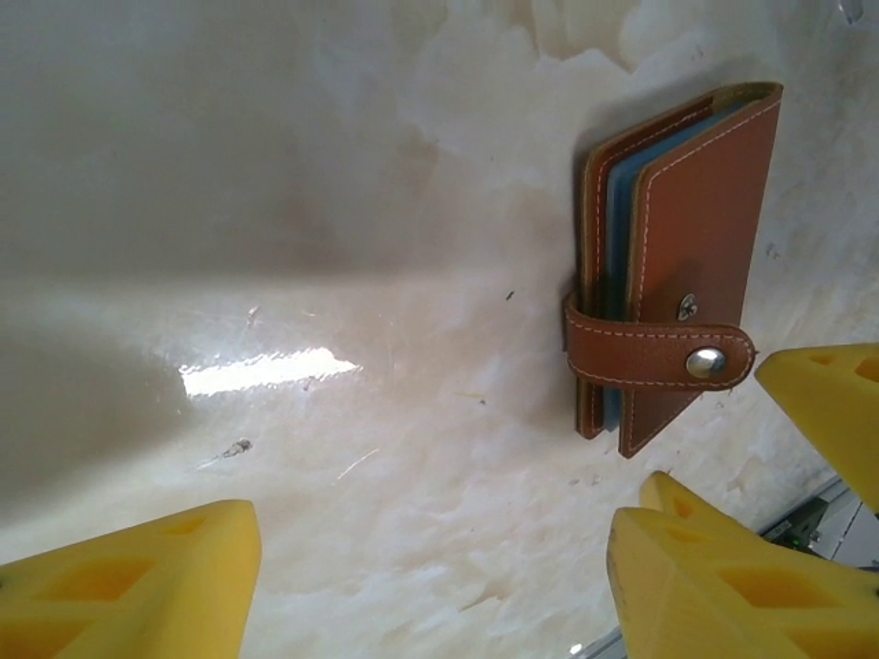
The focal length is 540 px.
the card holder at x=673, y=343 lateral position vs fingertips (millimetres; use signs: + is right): 63
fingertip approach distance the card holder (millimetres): 58
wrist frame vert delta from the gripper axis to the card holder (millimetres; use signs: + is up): 7
